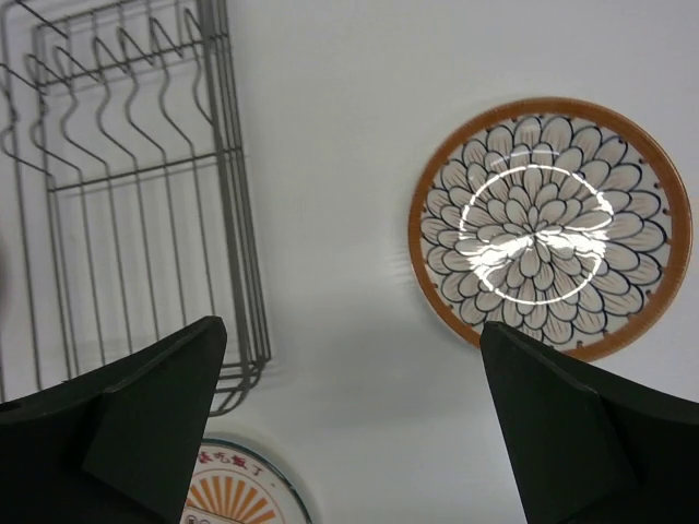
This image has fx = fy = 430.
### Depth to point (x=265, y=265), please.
That's 396 mm.

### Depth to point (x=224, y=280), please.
That's 403 mm.

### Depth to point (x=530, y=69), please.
That's 362 mm.

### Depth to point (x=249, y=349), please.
That's 396 mm.

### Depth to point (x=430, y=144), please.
That's 374 mm.

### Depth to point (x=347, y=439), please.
That's 380 mm.

